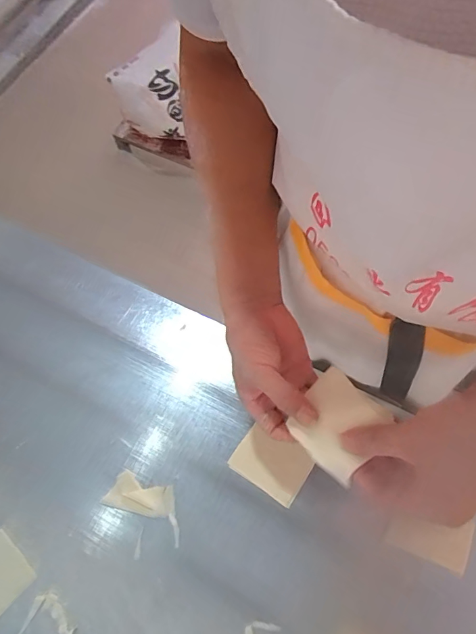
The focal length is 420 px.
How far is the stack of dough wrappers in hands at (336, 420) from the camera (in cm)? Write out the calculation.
Edge pixels: (364, 392), (314, 462)
Actual size ≈ 7.7 cm
Apparent size = √((364 − 314)² + (462 − 392)²) = 86 px
Depth = focal length × actual size ÷ apparent size = 420 × 7.7 ÷ 86 = 37.6 cm
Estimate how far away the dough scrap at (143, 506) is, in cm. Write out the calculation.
Edge pixels: (101, 499), (178, 545)
Actual size ≈ 11.2 cm
Apparent size = √((178 − 101)² + (545 − 499)²) = 90 px
Depth = focal length × actual size ÷ apparent size = 420 × 11.2 ÷ 90 = 52.3 cm
